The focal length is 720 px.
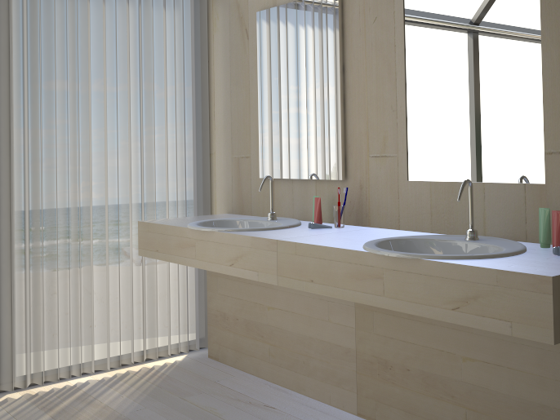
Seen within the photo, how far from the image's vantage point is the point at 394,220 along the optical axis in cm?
304

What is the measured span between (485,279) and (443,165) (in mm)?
864

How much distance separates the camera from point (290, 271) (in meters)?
2.76

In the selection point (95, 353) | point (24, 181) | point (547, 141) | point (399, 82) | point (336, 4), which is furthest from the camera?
point (95, 353)

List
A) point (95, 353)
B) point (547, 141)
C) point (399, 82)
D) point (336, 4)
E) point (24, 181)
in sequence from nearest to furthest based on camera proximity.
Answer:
1. point (547, 141)
2. point (399, 82)
3. point (336, 4)
4. point (24, 181)
5. point (95, 353)

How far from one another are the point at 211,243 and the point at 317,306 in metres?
0.55

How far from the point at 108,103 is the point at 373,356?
1.86 metres

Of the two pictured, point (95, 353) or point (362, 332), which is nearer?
point (362, 332)

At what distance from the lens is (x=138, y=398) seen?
11.4 ft

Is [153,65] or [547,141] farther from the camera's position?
[153,65]

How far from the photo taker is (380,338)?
296 cm

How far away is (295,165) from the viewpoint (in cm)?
352

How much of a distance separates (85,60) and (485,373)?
2.41 meters

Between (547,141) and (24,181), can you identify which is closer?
(547,141)

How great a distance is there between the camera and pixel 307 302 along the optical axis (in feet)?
11.0

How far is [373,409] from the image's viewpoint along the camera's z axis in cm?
303

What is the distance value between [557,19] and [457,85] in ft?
1.58

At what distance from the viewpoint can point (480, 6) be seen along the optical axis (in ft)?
8.51

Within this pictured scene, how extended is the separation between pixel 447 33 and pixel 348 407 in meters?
1.61

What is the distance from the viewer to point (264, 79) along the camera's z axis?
145 inches

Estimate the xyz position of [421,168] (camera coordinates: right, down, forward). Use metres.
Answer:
(0.57, -0.17, 2.90)

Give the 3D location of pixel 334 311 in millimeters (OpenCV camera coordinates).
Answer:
(238, 439, 3190)

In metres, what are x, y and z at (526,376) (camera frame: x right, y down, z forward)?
(0.81, 0.55, 2.41)
